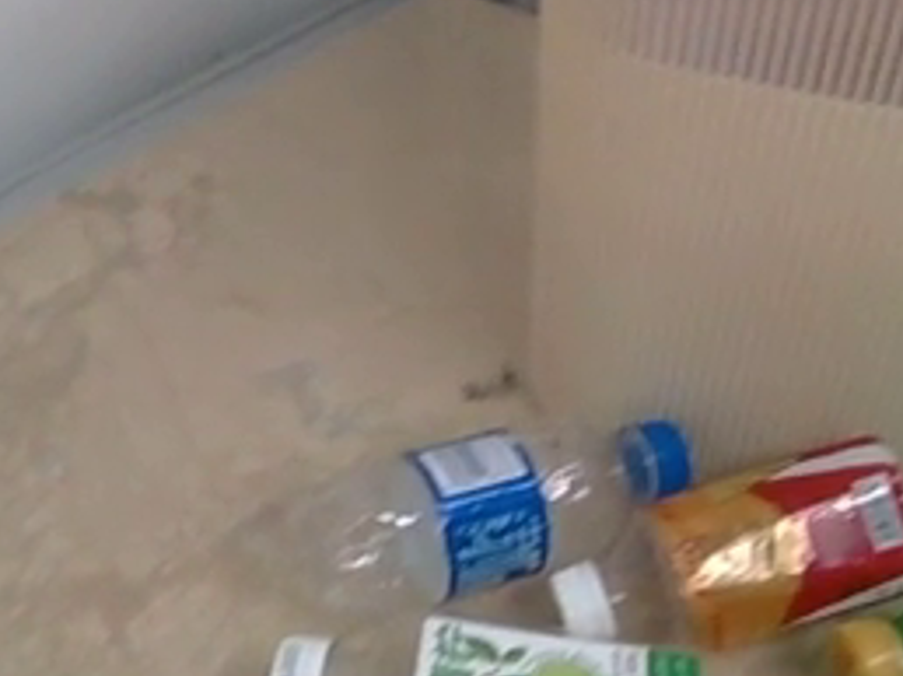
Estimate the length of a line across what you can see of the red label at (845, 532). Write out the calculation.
True span ≈ 5.2 cm
Endpoints: (825, 455), (864, 600)
Apparent span = sqrt((864 - 825)^2 + (600 - 455)^2) = 150 px
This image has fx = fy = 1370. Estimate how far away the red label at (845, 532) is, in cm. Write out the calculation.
Distance = focal length * true span / apparent span = 1370 * 5.2 / 150 = 47.5 cm
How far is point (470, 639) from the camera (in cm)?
46.1
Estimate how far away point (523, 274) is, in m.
0.688
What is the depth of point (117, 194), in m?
0.744
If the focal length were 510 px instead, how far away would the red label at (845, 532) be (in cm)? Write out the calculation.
Distance = focal length * true span / apparent span = 510 * 5.2 / 150 = 17.7 cm
